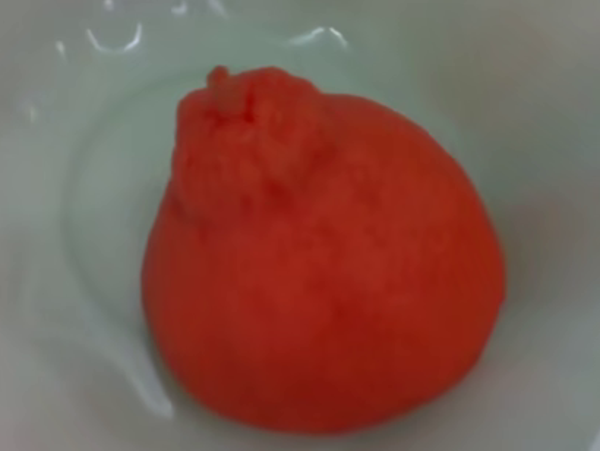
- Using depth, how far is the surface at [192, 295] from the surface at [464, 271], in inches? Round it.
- 2 inches
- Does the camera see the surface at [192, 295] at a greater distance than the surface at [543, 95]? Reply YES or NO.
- NO
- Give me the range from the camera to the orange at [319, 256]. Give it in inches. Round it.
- 7 inches
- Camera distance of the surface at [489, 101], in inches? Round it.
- 10 inches
